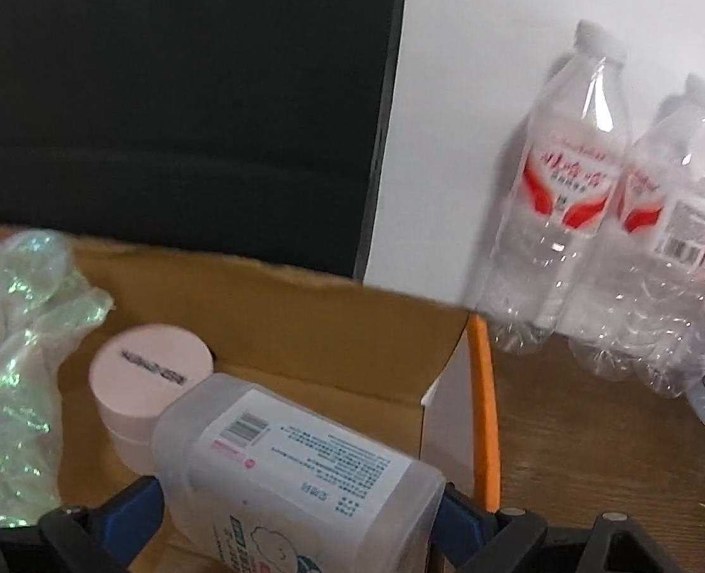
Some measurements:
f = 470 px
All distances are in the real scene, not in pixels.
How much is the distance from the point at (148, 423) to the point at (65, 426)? about 82 mm
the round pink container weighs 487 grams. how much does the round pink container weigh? the round pink container weighs 487 grams.
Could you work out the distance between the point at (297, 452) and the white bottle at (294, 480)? about 8 mm
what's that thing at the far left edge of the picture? it's a crinkly, shiny, iridescent piece of plastic.
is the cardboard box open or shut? the cardboard box is open.
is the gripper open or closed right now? it's open, with its two fingers spread wide apart.
